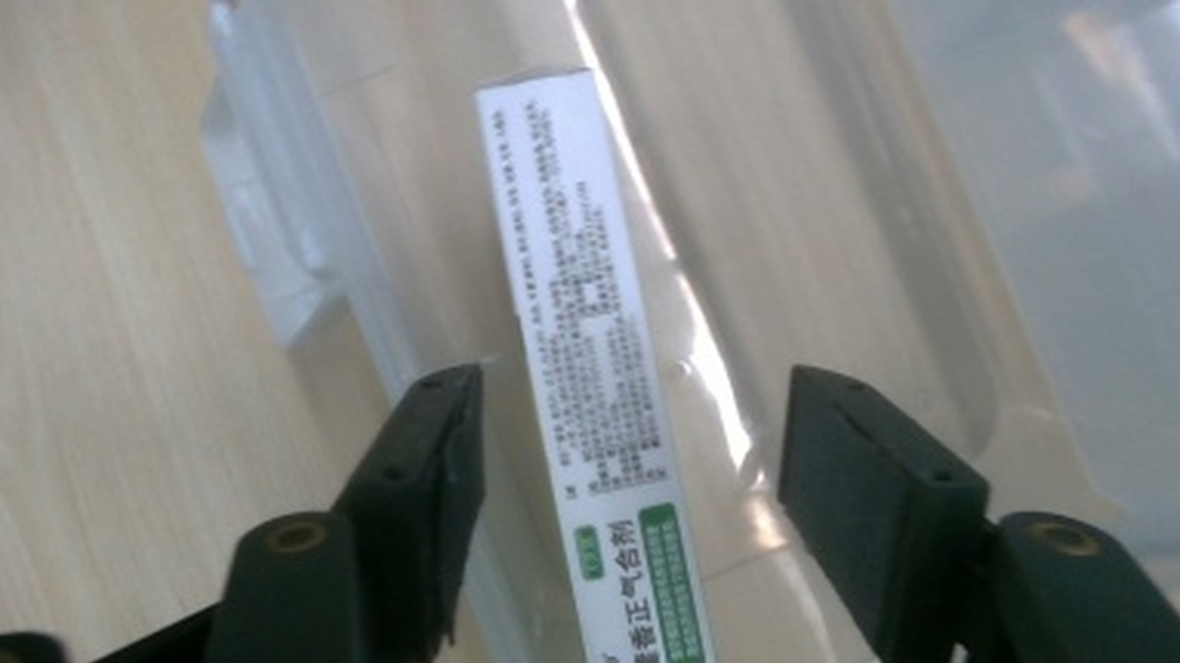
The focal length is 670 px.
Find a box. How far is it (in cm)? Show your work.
Position in the image: (599, 402)
Edges: (538, 408), (658, 384)
Size in pixels = √((658 - 538)² + (408 - 384)²) = 122 px
Real size ≈ 2.7 cm
Distance = focal length · real size / size in pixels = 670 · 2.7 / 122 = 14.8 cm
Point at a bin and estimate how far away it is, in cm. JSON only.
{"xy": [873, 198], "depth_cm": 24.6}
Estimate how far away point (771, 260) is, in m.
0.245
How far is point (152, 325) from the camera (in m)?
0.238
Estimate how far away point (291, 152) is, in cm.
14.2
